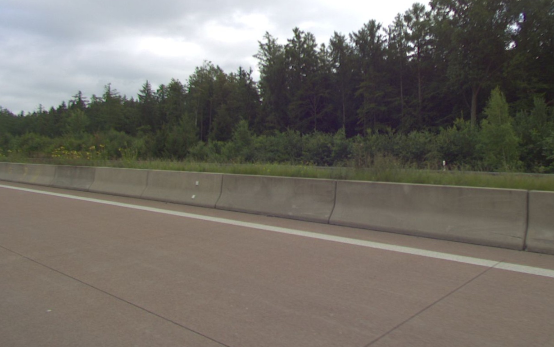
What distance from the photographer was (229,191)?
35.7 ft

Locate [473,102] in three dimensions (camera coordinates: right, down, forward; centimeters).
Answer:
(2760, -958, 6006)

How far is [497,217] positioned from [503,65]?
57.4 metres

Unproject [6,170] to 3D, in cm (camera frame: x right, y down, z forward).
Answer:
(-1270, -20, 2281)

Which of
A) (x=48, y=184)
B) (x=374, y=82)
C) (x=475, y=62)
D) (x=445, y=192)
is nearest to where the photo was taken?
(x=445, y=192)

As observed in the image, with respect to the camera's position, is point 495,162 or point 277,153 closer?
point 495,162

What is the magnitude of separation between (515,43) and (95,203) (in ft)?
210

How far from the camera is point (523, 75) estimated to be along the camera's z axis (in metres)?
54.9

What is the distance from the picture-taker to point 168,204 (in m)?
12.2

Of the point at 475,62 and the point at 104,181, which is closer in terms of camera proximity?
the point at 104,181

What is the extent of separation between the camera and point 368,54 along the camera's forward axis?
3045 inches

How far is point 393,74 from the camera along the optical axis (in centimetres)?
7694

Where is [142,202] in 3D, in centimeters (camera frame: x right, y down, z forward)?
(-364, 74, 1291)

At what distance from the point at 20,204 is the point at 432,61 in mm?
70446

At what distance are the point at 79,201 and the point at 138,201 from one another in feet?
5.15

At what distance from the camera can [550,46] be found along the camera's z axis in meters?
54.1

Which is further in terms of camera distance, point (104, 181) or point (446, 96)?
point (446, 96)

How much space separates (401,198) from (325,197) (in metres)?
1.69

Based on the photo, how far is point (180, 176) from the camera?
485 inches

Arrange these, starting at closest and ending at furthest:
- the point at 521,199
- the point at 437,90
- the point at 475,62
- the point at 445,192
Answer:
the point at 521,199
the point at 445,192
the point at 475,62
the point at 437,90

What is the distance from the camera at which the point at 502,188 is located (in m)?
6.36

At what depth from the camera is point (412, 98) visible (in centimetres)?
7423

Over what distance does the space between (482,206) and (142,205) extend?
28.5 feet
